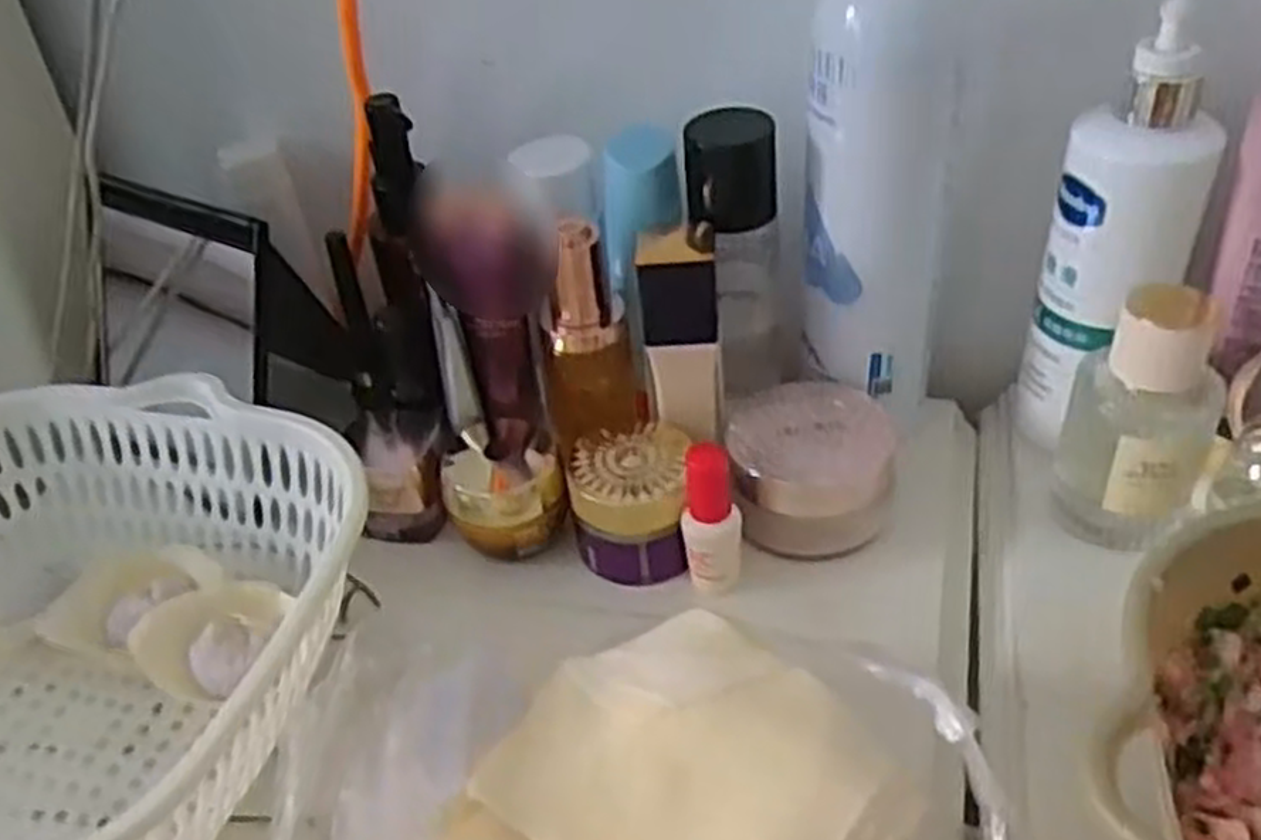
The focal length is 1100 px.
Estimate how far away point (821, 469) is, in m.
0.443
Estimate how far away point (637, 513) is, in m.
0.445
